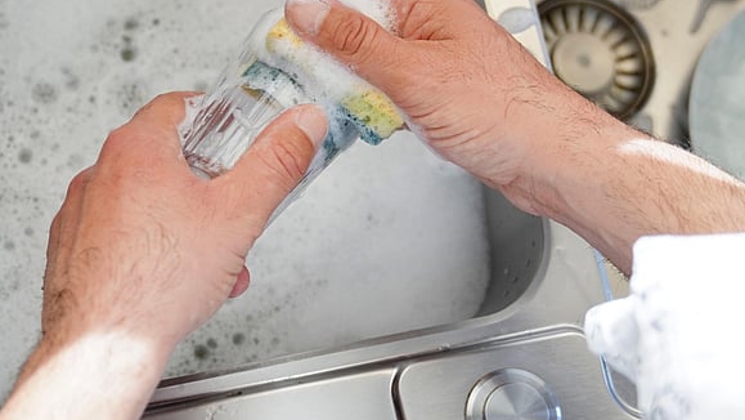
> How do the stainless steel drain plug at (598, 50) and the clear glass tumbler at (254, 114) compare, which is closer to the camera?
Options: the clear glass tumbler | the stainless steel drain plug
the clear glass tumbler
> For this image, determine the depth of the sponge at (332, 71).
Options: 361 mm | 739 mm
739 mm
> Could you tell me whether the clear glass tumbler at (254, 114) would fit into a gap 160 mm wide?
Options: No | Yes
Yes
